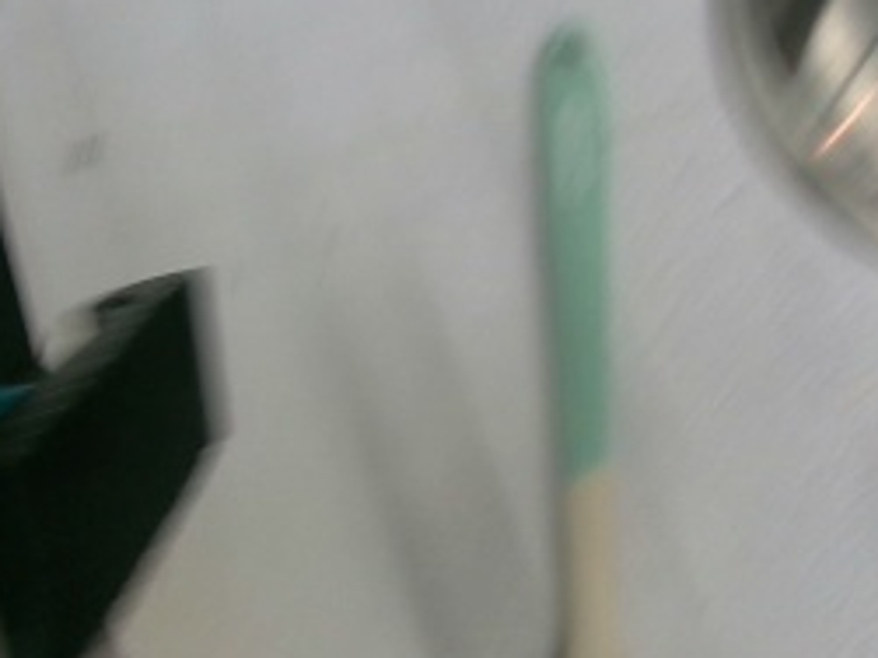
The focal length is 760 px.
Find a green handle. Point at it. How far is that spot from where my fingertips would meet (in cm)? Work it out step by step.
Where the fingertips would meet: pixel (536, 315), depth ~ 11.2 cm
Green handle: pixel (571, 78), depth ~ 18.9 cm
Forward = object depth - fingertip depth = 18.9 - 11.2 = 7.7 cm
Right of the fingertips ~ 1.5 cm
Down from the fingertips ~ -5.4 cm
Straight-line distance = sqrt(forward**2 + right**2 + down**2) = sqrt(7.7**2 + 1.5**2 + (-5.4)**2) = 9.5 cm
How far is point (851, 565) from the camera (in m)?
0.168
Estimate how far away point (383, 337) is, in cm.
17.9
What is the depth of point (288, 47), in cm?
19.5
